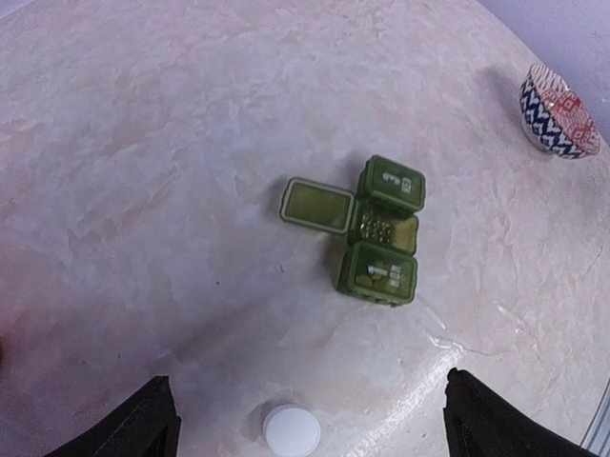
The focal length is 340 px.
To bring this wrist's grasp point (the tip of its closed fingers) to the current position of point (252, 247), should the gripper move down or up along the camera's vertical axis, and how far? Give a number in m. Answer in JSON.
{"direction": "up", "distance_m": 0.040}

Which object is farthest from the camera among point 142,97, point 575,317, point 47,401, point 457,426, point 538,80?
point 538,80

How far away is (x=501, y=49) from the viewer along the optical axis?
14.83 inches

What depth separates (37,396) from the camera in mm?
129

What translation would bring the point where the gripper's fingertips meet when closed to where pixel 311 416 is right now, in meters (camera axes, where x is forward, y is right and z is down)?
(0.059, 0.001, 0.045)

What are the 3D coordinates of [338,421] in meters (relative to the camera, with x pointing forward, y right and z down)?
(0.166, 0.018, 0.107)

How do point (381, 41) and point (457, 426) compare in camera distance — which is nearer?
point (457, 426)

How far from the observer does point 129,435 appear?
0.212ft

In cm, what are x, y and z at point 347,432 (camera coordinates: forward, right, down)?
(16.5, 2.3, 11.4)

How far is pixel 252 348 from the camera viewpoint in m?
0.171

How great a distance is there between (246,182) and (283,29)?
16.7 cm

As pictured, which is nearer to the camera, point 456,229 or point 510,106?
point 456,229

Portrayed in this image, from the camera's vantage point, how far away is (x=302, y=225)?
7.42 inches

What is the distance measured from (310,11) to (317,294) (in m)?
0.277

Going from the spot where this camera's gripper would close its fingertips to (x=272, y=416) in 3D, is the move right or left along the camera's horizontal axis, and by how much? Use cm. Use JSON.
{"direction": "left", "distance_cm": 1.9}

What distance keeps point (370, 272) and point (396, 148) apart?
0.379ft

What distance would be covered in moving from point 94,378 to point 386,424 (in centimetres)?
16.6

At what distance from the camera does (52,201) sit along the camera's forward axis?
17.1cm

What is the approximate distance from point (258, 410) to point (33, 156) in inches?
8.68

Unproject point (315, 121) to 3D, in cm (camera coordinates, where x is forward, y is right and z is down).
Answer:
(23.7, 0.7, -7.8)

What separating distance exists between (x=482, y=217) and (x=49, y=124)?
339 millimetres

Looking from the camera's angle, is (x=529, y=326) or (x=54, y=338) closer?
(x=54, y=338)

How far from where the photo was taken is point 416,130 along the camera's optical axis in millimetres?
259

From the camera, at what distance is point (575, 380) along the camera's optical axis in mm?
211

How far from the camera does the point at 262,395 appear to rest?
16.3 cm

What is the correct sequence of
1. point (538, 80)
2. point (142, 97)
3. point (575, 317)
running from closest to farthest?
point (142, 97)
point (575, 317)
point (538, 80)

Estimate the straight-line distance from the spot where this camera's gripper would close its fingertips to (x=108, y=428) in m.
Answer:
0.059
